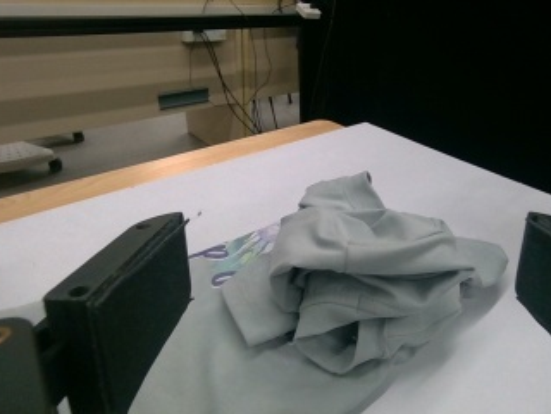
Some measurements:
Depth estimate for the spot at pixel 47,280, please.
31.1 centimeters.
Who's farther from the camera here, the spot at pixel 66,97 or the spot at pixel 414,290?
The spot at pixel 66,97.
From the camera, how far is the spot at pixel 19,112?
123.7 centimeters.
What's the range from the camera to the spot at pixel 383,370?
23.3 centimeters.
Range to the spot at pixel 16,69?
117.7 centimeters.
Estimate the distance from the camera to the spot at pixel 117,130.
216.2 centimeters.
